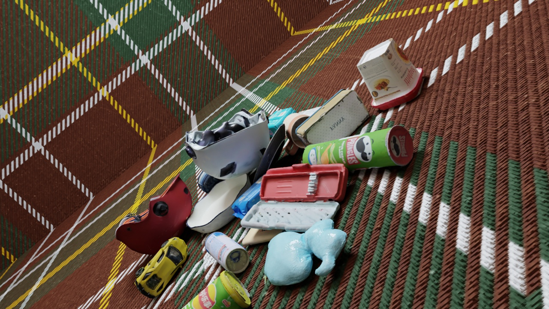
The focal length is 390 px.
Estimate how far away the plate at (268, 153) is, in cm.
100.6
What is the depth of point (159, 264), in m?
0.91
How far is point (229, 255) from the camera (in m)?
0.78
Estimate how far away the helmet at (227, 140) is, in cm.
103.3
